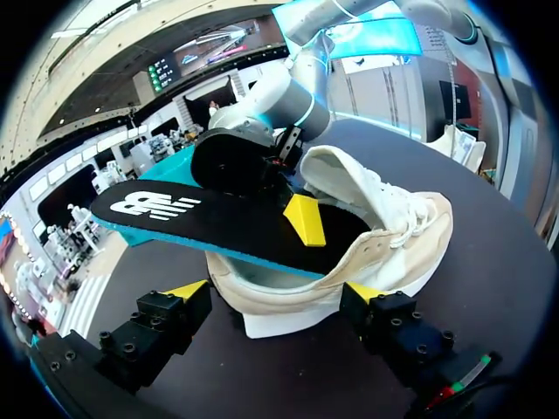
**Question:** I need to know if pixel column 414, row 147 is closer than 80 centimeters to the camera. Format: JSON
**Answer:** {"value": true}

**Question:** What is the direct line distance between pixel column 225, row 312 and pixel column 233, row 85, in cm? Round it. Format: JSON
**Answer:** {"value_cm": 724}

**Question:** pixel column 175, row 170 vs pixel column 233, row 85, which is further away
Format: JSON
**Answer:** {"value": "pixel column 233, row 85"}

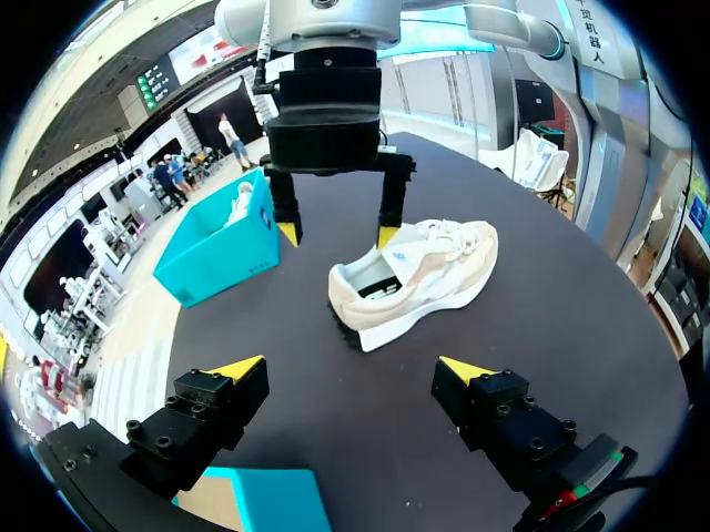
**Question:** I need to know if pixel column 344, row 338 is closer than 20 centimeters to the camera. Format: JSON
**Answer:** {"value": false}

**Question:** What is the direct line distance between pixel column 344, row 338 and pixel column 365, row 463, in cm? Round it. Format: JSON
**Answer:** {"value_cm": 18}

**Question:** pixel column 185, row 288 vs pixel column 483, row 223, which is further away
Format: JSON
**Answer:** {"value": "pixel column 185, row 288"}

